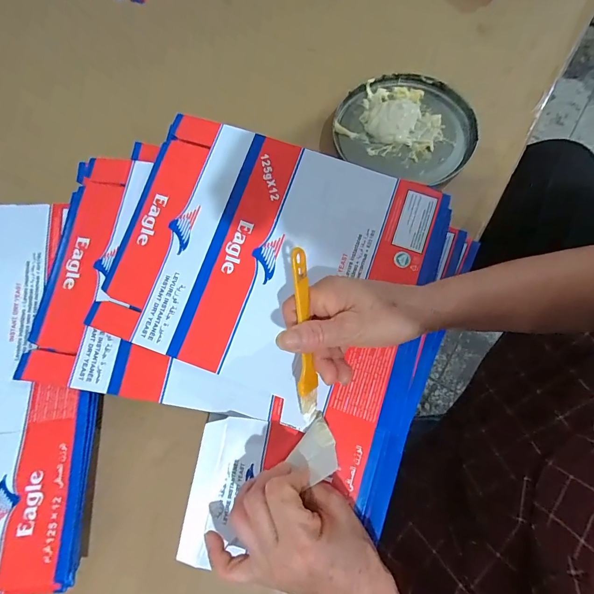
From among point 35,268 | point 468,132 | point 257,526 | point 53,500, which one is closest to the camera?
point 257,526

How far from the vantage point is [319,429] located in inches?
11.21

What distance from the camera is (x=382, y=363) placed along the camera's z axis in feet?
1.03

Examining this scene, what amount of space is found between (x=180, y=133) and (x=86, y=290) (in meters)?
0.18

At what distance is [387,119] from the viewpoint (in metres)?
0.42

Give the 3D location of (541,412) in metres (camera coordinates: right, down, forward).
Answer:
(0.259, 0.122, 0.376)

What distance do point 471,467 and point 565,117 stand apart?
1560 millimetres

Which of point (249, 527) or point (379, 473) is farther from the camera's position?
point (379, 473)

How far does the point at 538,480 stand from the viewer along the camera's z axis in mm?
338

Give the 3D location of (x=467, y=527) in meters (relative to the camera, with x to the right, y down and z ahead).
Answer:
(0.166, 0.225, 0.346)

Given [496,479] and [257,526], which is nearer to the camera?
[257,526]

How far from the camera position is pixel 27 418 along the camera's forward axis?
12.55 inches

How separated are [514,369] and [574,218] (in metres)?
0.20

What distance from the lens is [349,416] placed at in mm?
304

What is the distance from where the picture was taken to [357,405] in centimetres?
30.6

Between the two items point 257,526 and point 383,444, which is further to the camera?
point 383,444

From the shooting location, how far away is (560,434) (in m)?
0.35

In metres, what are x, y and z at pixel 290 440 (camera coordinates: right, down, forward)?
(-0.005, 0.121, 0.300)

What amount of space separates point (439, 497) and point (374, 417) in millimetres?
171

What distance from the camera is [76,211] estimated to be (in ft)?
1.22

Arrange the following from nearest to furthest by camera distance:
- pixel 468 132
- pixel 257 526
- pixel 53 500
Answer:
pixel 257 526 → pixel 53 500 → pixel 468 132

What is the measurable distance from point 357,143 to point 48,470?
0.46 m

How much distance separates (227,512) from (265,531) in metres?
0.08
